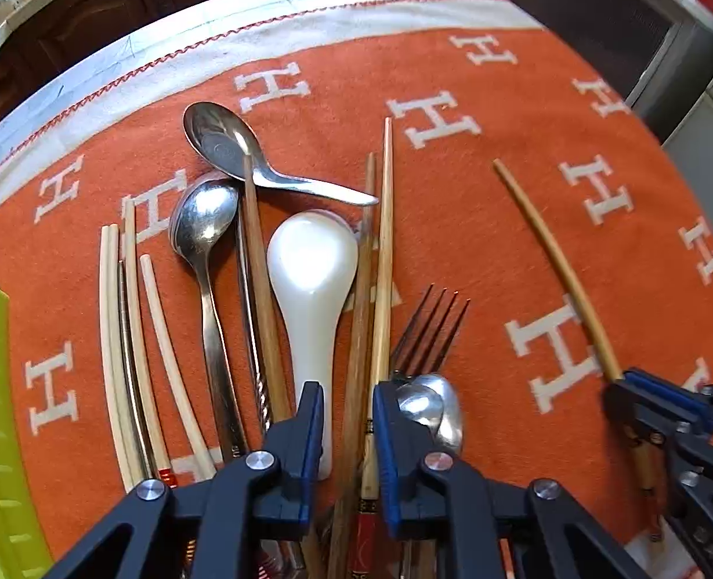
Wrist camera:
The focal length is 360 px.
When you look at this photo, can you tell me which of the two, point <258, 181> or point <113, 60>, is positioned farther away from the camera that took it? point <113, 60>
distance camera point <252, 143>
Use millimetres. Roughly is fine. about 180 mm
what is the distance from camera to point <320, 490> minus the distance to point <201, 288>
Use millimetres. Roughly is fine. about -21 mm
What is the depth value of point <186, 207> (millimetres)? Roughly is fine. about 160 mm
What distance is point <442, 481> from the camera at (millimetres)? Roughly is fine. about 68 mm
